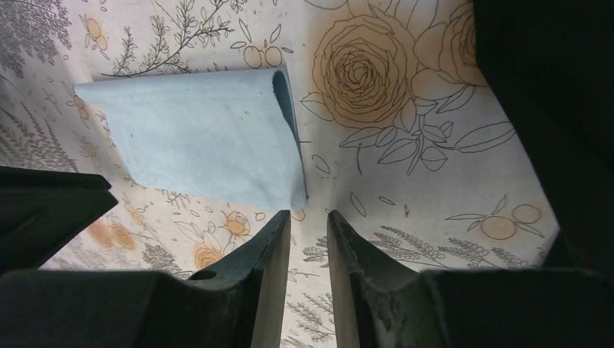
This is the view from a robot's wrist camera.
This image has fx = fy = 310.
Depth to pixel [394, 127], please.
11.9 cm.
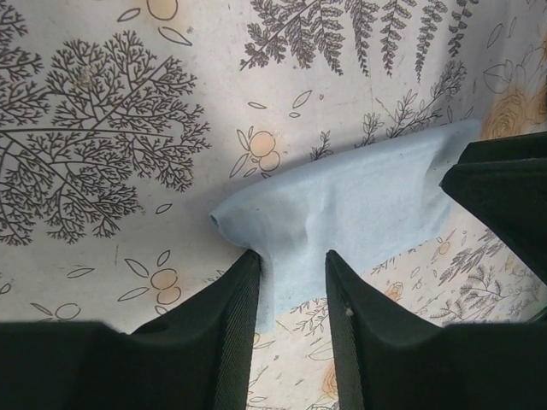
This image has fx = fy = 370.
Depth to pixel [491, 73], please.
17.8 cm.
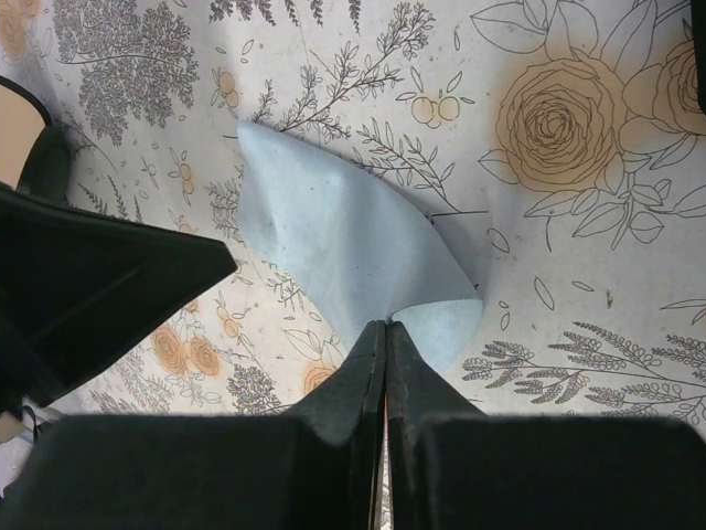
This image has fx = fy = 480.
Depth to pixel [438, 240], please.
17.9 cm.
